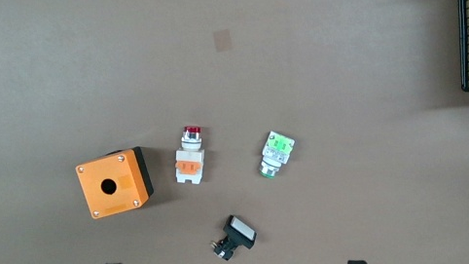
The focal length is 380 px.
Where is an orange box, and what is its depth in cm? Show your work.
Position in the image: (115, 181)
Endpoints: (84, 193), (148, 173)
Apparent size = sqrt((148 - 84)^2 + (193 - 173)^2) = 67 px
Physical size ≈ 8.9 cm
Depth = focal length * physical size / apparent size = 380 * 8.9 / 67 = 50.5 cm
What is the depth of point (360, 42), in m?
0.55
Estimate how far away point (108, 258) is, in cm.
58.5
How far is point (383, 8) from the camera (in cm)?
54.3
